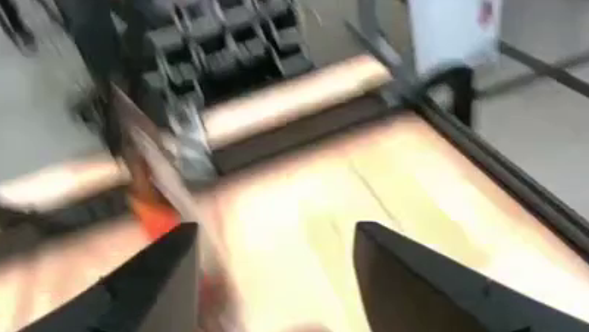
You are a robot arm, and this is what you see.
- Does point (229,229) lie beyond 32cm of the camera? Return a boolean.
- True
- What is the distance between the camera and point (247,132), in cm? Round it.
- Approx. 69cm.
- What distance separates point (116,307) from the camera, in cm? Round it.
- Approx. 6cm.
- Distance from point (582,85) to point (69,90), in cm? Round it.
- Approx. 277cm.
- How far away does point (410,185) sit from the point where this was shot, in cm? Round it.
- Approx. 56cm.
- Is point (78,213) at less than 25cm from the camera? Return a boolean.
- False
